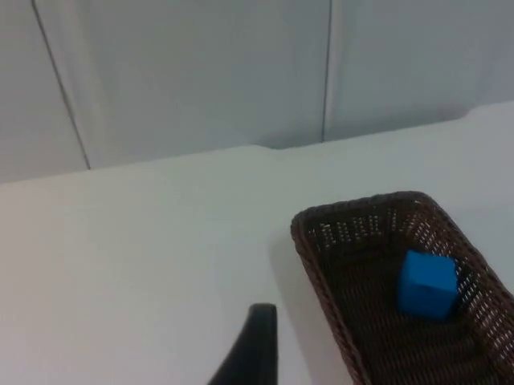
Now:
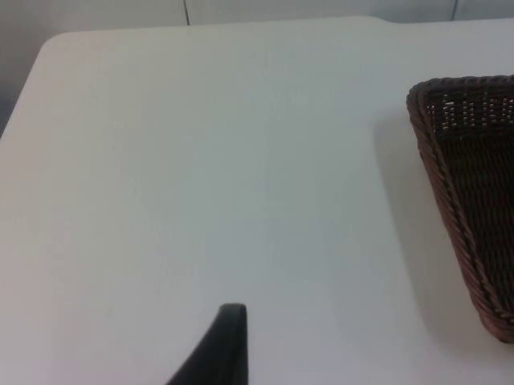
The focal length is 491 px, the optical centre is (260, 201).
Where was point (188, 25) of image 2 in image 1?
[88, 169]
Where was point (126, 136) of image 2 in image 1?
[35, 291]
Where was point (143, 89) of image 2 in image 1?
[49, 239]
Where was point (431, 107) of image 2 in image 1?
[312, 231]
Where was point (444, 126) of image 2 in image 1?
[326, 244]
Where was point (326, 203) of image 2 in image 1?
[234, 331]
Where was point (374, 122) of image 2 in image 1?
[268, 245]
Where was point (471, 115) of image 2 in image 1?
[346, 233]
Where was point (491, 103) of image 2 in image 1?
[360, 221]
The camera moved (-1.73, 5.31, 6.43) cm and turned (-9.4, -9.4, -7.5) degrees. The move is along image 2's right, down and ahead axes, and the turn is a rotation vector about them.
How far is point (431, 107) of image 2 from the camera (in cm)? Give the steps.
Same point in image 1: (312, 231)
Lens distortion: small
Without the rotation = (312, 231) rotated by (9.4, 9.4, 7.5) degrees = (397, 162)
Parallax in y = 162 - 107 = 55 px
Pixels from centre = 162 - 201 = -39 px
Depth = (focal length * move down - pixels from centre * move ahead) / parallax = (491 * 5.31 - (-39) * 6.43) / 55 = (2607.21 - (-250.77)) / 55 = 2857.98 / 55 = 52.0 cm
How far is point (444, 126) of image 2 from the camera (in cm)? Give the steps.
Same point in image 1: (326, 244)
Lens distortion: small
Without the rotation = (326, 244) rotated by (9.4, 9.4, 7.5) degrees = (409, 177)
Parallax in y = 177 - 126 = 51 px
Pixels from centre = 177 - 201 = -24 px
Depth = (focal length * move down - pixels from centre * move ahead) / parallax = (491 * 5.31 - (-24) * 6.43) / 51 = (2607.21 - (-154.32)) / 51 = 2761.53 / 51 = 54.1 cm
